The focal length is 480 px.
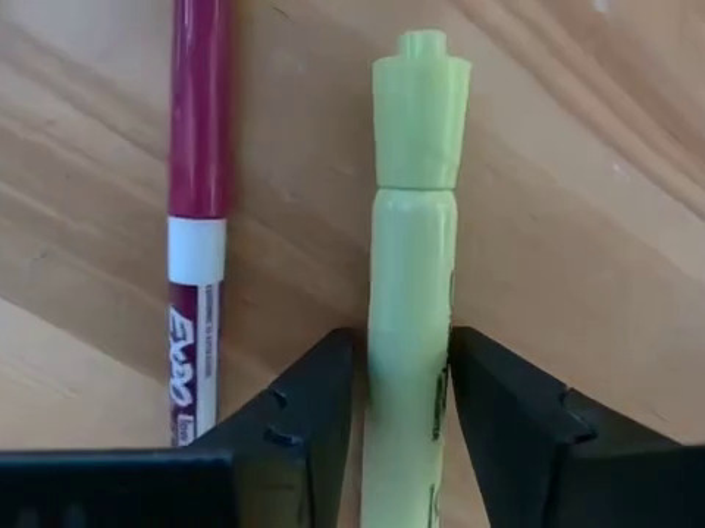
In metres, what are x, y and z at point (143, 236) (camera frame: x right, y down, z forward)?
(-0.046, -0.006, 0.105)

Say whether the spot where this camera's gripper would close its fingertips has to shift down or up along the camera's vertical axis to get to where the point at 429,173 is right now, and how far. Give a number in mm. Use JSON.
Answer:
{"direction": "up", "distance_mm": 36}

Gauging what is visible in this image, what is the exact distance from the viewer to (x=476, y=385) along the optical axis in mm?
87

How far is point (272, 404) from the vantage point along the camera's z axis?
6.9 cm

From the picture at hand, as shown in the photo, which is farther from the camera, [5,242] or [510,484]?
[5,242]

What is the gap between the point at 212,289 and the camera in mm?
100

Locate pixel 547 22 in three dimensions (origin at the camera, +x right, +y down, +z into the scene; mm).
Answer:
(42, -52, 101)

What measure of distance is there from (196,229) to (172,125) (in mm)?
21

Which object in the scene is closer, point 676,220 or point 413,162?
point 413,162

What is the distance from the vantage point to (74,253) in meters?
0.105

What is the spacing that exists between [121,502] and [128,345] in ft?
0.266

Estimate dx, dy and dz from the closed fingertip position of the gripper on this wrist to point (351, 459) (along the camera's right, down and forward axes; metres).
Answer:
(-0.013, 0.031, 0.010)

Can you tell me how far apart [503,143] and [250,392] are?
8.2cm

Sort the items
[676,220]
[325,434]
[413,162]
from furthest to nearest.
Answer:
1. [676,220]
2. [413,162]
3. [325,434]

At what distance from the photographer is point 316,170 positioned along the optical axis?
104 mm

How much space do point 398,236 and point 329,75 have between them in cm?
3.8

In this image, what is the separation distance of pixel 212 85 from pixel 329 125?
2.5 centimetres

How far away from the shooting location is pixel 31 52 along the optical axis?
0.096 m

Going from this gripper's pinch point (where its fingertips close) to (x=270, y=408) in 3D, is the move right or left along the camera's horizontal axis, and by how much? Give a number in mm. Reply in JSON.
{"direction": "left", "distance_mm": 24}

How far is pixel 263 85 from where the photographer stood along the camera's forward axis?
10.0 centimetres

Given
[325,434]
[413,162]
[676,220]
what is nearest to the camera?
[325,434]

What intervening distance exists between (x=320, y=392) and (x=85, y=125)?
75 millimetres

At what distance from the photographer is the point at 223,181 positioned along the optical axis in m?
0.098

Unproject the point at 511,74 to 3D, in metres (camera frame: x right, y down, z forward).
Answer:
(0.035, -0.041, 0.103)

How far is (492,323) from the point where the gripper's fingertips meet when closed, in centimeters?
2.2

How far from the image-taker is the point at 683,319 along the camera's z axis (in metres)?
0.116
